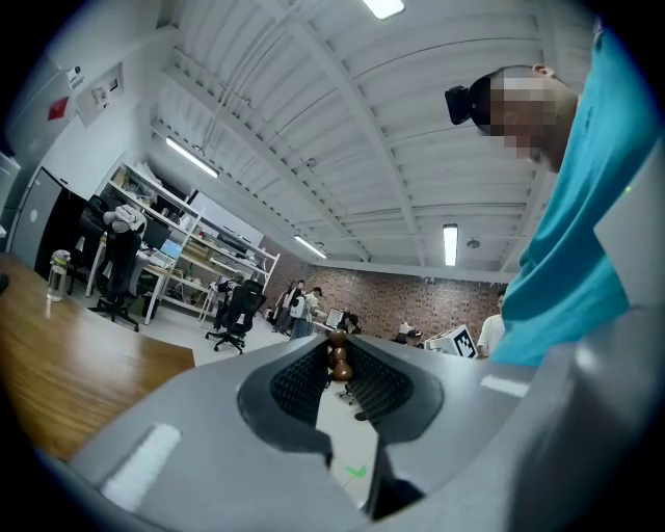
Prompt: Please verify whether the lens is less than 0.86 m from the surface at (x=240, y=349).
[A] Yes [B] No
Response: [B] No

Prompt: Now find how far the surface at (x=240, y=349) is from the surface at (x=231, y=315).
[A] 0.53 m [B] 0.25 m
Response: [A] 0.53 m

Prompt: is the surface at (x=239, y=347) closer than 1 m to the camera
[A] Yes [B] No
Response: [B] No

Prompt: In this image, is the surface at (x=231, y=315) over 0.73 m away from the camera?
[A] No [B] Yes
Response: [B] Yes

